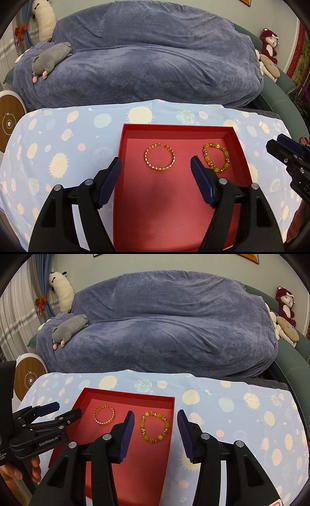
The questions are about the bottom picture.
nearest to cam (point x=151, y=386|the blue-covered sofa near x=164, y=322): point x=151, y=386
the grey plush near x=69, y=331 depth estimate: 80.5 cm
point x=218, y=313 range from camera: 79.6 cm
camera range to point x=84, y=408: 28.6 cm
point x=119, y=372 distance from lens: 39.1 cm
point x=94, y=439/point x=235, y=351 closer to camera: point x=94, y=439
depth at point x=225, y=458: 6.5 cm
